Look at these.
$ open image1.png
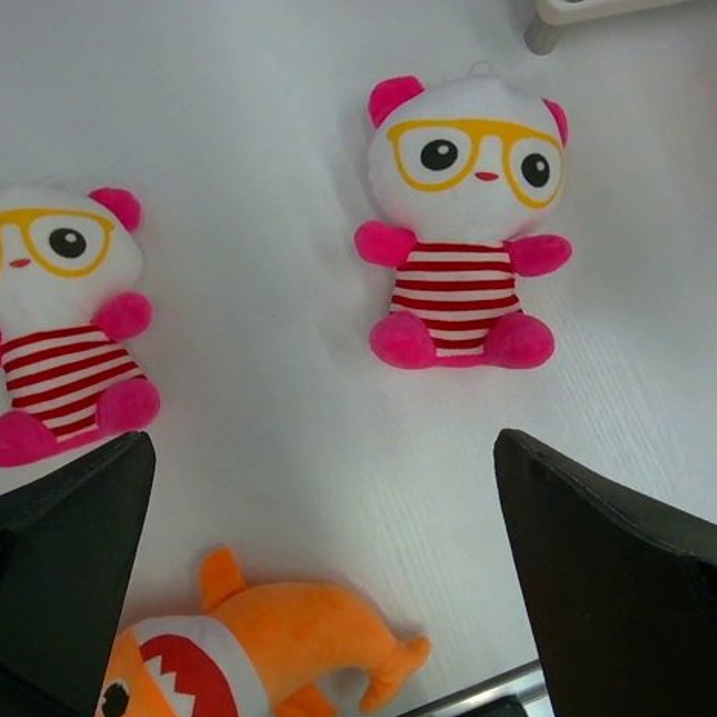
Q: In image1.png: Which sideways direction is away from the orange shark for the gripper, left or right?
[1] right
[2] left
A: 1
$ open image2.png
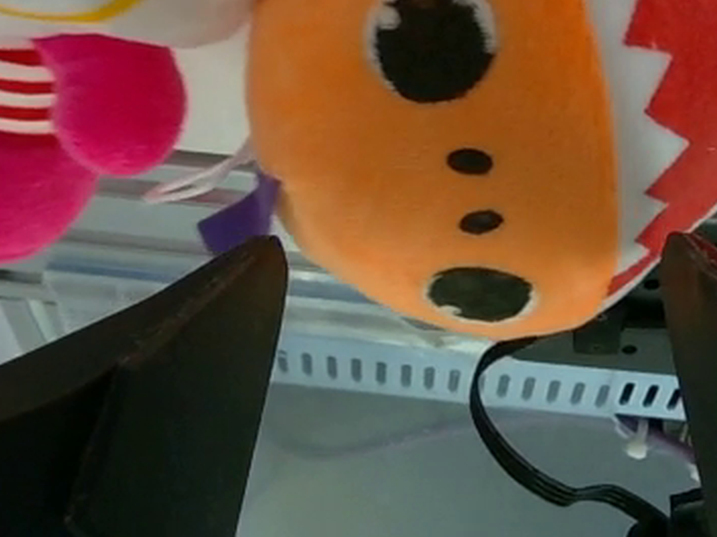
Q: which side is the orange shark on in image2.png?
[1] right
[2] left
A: 1
